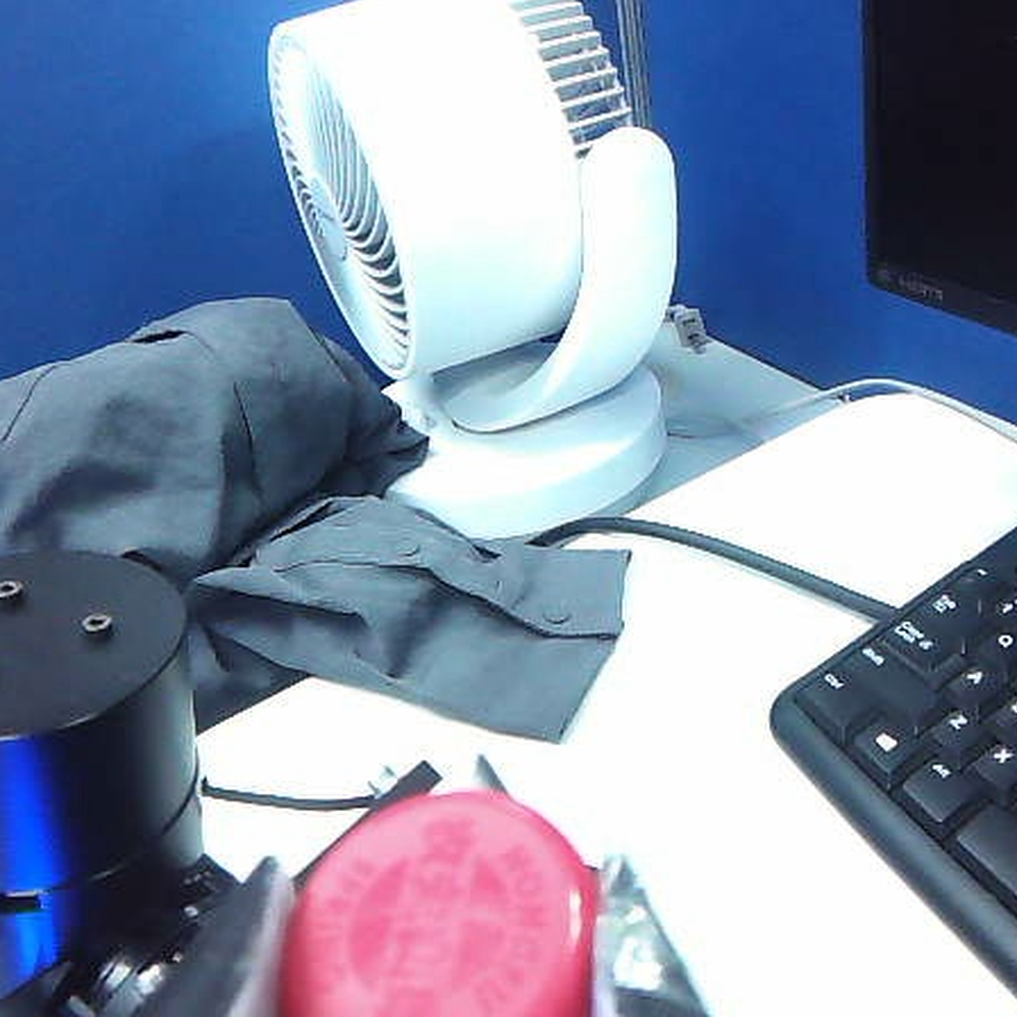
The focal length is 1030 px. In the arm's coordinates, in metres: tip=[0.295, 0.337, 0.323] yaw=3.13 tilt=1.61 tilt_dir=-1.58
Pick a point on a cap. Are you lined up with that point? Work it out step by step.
Cap: at (439, 911)
Where the gripper would land if lowered vertically: (441, 870)
Error right in the image: about 0.000 m
Error up in the image: about -0.005 m
Image right, in the arm's axes = (cos(yaw), sin(yaw)) = (cos(3.13), sin(3.13)) = (-1.000, 0.012)
Image up, in the arm's axes = (-sin(yaw), cos(yaw)) = (-0.012, -1.000)
Move = error right * image right + error up * image up = 0.000 * (-1.000, 0.012) + (-0.005) * (-0.012, -1.000) = (0.000, 0.005) m
Target = tip + move = (0.295, 0.337) + (0.000, 0.005) = (0.295, 0.342) m
Distance to move = sqrt(0.000^2 + 0.005^2) = 0.005 m
Lined up (within 0.02 m)? 0.005 < 0.02, so yes
